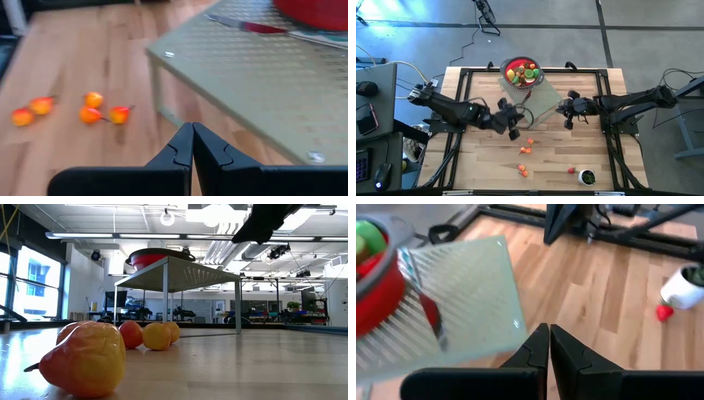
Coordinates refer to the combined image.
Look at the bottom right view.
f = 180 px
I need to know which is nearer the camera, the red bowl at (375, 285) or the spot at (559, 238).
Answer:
The red bowl at (375, 285)
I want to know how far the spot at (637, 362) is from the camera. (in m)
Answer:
0.344 m
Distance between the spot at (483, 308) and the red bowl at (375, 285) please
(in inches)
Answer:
4.8 in
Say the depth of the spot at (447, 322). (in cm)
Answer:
23.5 cm
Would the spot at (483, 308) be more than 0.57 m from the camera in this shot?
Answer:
No
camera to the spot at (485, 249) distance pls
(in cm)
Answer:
31.9 cm
